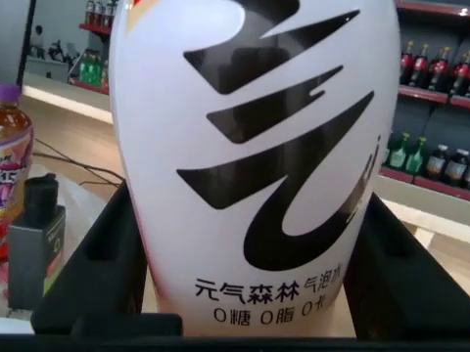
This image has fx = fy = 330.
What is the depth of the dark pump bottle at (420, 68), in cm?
165.0
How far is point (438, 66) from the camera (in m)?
1.600
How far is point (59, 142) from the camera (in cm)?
76.8
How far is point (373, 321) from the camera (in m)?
0.080
